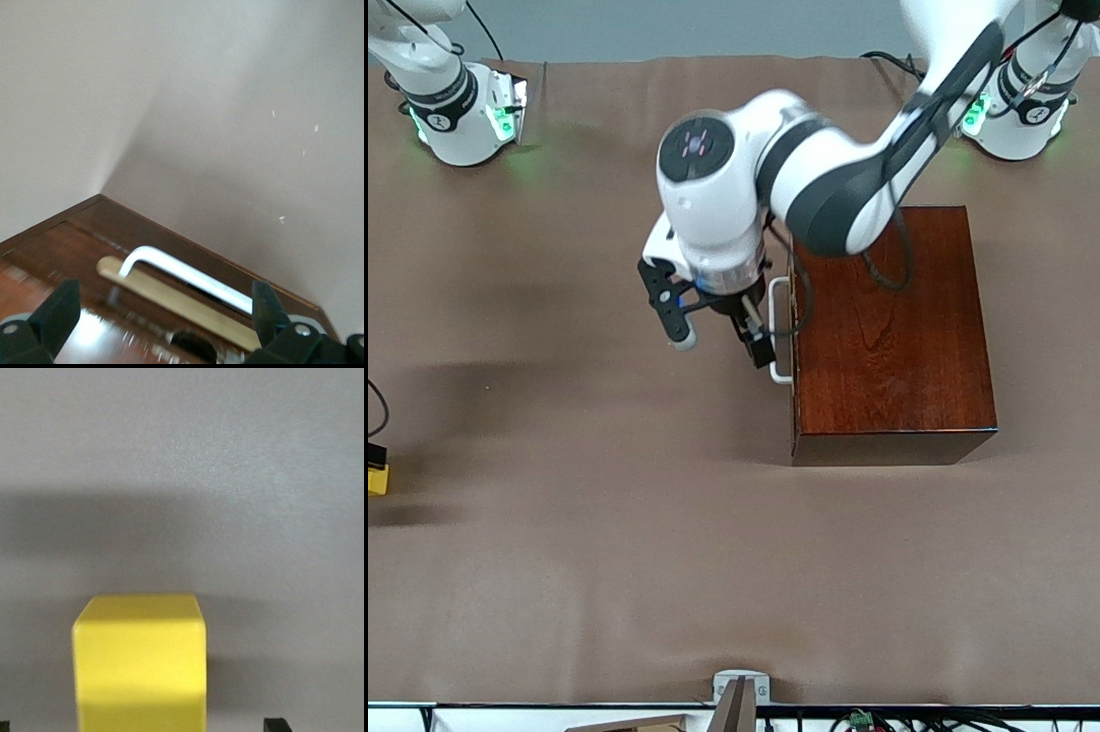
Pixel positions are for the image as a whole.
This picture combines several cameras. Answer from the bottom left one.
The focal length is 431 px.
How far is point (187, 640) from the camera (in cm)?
15.3
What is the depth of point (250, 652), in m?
0.206
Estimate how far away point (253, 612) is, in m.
0.203
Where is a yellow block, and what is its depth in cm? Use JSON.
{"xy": [138, 669], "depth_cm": 15.5}
